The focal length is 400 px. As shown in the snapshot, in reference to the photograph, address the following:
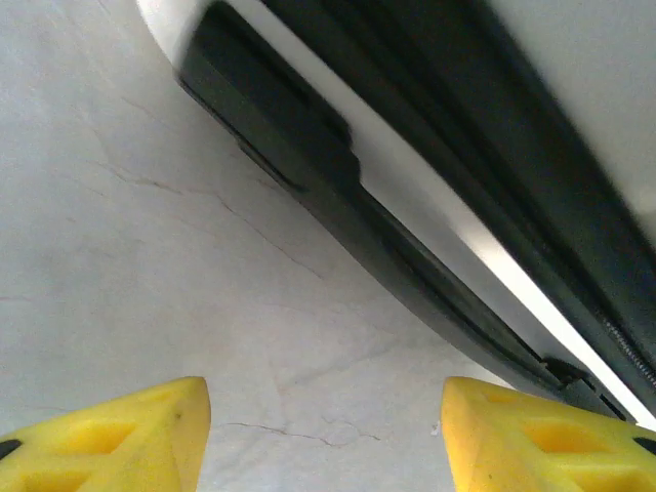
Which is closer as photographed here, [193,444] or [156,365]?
[193,444]

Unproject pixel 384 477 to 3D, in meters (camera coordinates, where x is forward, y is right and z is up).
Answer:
(0.192, 0.030, -0.110)

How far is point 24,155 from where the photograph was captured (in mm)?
127

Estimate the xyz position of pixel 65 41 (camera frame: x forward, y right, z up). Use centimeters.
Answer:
(13.4, -8.7, 6.9)

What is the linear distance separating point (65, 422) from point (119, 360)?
75mm

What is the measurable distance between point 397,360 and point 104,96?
6.59 inches

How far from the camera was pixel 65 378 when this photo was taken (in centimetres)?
13.0

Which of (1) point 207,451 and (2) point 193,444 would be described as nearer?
(2) point 193,444

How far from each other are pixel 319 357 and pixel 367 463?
0.192 feet

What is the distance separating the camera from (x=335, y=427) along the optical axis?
0.179 meters

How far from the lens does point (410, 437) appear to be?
200 millimetres

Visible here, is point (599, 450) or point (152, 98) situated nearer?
point (599, 450)

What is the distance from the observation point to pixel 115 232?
13.9 cm

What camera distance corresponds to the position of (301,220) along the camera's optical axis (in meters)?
0.176

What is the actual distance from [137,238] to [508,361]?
134 millimetres

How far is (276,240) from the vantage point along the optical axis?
0.169 meters

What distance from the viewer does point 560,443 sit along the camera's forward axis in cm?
7.1
